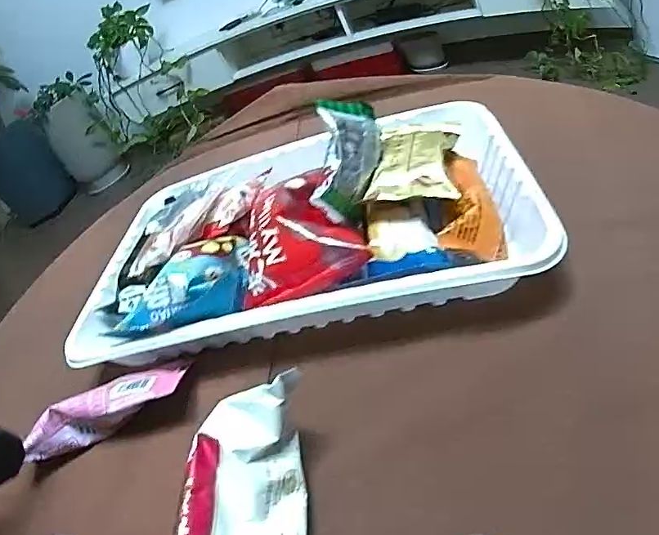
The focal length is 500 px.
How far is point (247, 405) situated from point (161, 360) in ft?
0.352

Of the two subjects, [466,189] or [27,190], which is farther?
[27,190]

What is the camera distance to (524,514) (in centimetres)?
15.0

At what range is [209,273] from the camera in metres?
0.250

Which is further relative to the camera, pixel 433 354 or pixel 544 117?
pixel 544 117

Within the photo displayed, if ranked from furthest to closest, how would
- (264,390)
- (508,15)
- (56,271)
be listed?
(508,15), (56,271), (264,390)

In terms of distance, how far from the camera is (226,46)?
6.261 feet

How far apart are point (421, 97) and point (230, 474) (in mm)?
410

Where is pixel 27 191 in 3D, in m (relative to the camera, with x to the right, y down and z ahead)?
(-1.474, -0.474, 2.196)

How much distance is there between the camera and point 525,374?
7.71 inches

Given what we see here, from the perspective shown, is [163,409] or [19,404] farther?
[19,404]

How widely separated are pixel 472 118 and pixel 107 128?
2115 millimetres

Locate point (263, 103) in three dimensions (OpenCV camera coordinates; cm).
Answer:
(-6.7, -18.6, 53.6)

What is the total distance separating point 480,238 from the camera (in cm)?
24.1

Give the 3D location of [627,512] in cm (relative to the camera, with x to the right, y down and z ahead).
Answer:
(10.7, 7.5, 13.6)

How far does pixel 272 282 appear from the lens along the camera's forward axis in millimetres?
251

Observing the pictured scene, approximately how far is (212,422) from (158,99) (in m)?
2.095

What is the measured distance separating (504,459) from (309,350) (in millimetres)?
112

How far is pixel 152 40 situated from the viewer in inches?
77.44

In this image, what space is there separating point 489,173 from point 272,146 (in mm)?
238

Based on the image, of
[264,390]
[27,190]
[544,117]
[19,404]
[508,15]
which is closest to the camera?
[264,390]

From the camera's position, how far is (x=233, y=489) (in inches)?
6.30

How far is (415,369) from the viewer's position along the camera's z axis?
217 millimetres
